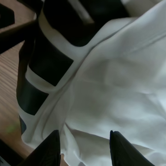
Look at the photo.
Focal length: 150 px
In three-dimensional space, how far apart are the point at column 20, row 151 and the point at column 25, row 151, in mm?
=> 15 millimetres.
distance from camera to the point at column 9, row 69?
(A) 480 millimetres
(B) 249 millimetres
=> (B) 249 millimetres
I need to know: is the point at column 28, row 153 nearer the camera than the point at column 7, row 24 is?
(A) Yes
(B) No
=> (B) No
